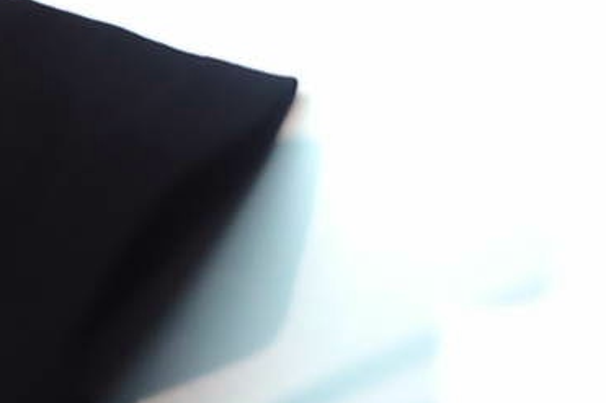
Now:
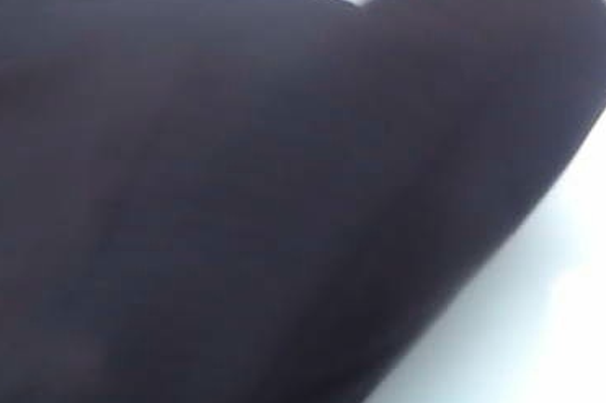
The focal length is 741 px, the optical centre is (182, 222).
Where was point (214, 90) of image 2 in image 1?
out of view
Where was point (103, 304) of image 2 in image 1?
out of view
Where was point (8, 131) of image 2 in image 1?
out of view
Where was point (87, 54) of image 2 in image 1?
out of view
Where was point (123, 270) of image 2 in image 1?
out of view
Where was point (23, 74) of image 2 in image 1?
out of view
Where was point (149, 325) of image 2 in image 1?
out of view
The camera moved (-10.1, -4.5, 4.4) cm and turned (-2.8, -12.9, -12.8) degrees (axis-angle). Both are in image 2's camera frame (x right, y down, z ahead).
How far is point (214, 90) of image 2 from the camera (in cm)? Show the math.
Same point in image 1: out of view, so can't triangulate
Depth ≈ 18.9 cm
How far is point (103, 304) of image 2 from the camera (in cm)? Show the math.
Same point in image 1: out of view, so can't triangulate
Depth ≈ 18.1 cm
